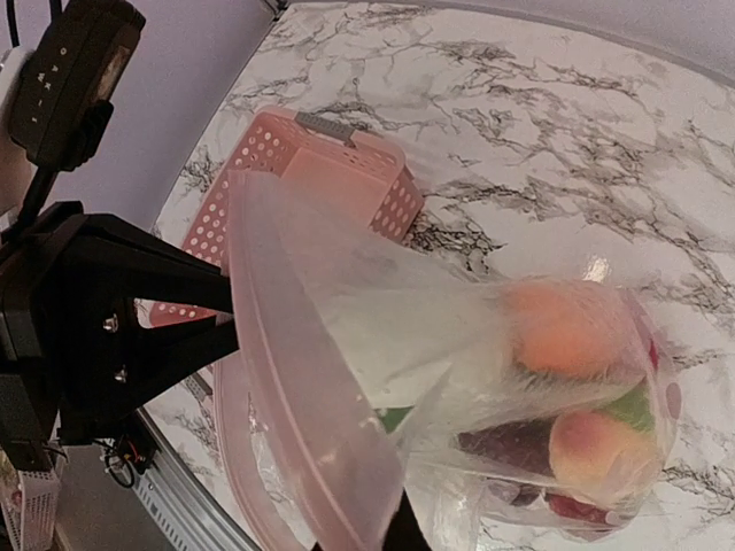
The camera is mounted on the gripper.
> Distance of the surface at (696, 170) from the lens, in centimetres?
26.6 centimetres
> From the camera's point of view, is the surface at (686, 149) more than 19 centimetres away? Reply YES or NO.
YES
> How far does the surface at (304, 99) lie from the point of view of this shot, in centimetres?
50.6 centimetres
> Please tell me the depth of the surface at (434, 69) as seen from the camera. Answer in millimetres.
422 millimetres
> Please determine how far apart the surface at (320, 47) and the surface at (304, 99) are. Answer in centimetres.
9.8 centimetres
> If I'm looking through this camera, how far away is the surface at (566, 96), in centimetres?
34.1 centimetres
